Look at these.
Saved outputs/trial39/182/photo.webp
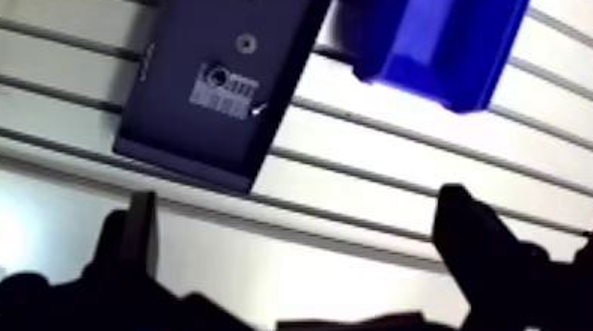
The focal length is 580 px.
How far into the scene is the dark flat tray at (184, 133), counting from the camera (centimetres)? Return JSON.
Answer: {"result_cm": 49.3}
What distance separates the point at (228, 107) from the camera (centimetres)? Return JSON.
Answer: {"result_cm": 48.9}
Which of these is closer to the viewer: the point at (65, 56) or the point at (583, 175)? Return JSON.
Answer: {"result": "point at (65, 56)"}
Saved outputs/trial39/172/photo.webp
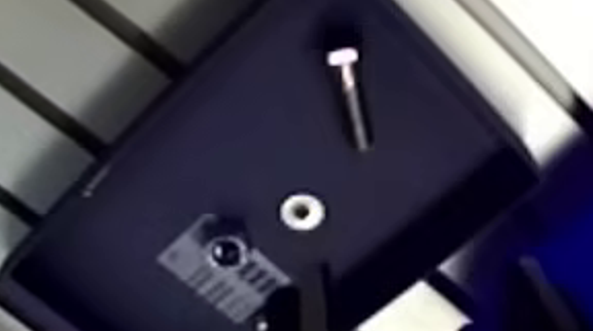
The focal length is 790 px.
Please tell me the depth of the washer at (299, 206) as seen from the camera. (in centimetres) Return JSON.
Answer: {"result_cm": 33.4}
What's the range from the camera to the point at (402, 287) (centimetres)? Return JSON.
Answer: {"result_cm": 32.7}
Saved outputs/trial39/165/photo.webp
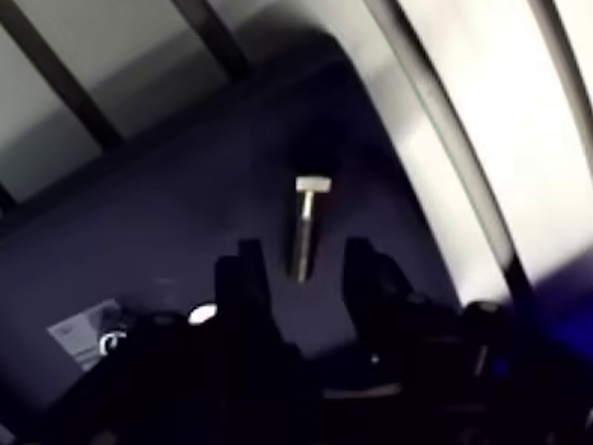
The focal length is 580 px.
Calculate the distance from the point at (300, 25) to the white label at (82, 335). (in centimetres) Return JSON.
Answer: {"result_cm": 14.7}
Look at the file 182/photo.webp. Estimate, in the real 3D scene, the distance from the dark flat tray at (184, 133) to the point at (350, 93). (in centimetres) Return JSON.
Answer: {"result_cm": 15.1}
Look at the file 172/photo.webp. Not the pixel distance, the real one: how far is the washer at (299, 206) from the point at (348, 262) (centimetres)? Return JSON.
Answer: {"result_cm": 3.5}
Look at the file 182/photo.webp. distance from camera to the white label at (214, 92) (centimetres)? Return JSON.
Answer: {"result_cm": 48.2}
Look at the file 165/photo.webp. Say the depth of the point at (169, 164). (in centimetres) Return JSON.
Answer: {"result_cm": 18.6}
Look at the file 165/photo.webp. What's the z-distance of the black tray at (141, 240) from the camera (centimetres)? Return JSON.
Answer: {"result_cm": 20.0}
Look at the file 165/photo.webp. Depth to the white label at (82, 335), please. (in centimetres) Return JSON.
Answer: {"result_cm": 22.0}
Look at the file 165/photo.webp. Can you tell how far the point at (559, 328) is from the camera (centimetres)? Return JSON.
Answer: {"result_cm": 24.3}
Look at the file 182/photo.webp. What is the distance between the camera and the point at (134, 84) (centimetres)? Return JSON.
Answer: {"result_cm": 46.6}
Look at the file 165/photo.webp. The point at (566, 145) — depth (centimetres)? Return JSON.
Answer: {"result_cm": 20.2}
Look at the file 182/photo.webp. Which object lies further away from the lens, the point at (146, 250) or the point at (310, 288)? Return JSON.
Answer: {"result": "point at (310, 288)"}
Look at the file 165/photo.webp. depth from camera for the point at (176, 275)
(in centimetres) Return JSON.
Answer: {"result_cm": 20.9}
